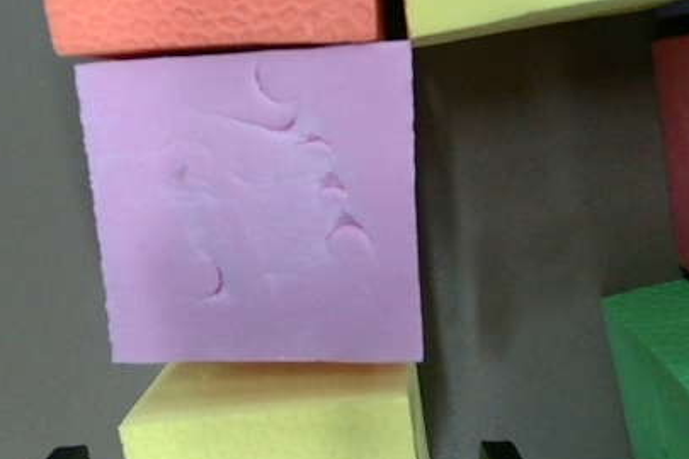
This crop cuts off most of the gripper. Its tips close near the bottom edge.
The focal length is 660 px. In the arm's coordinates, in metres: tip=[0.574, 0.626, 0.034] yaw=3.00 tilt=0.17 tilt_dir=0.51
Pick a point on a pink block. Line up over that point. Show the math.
Pink block: at (254, 174)
Going straight down, the gripper lands at: (285, 455)
Gap right in the image ≈ 0.001 m
Gap up in the image ≈ 0.075 m
Image right, in the arm's axes = (cos(yaw), sin(yaw)) = (cos(3.00), sin(3.00)) = (-0.990, 0.141)
Image up, in the arm's axes = (-sin(yaw), cos(yaw)) = (-0.141, -0.990)
Move = gap right × image right + gap up × image up = 0.001 × (-0.990, 0.141) + 0.075 × (-0.141, -0.990) = (-0.012, -0.074) m
New position = tip + move = (0.574, 0.626) + (-0.012, -0.074) = (0.562, 0.552) m
Distance to move = √((-0.012)² + (-0.074)²) = 0.075 m
Lined up already (within 0.02 m)? 0.075 ≥ 0.02, so no
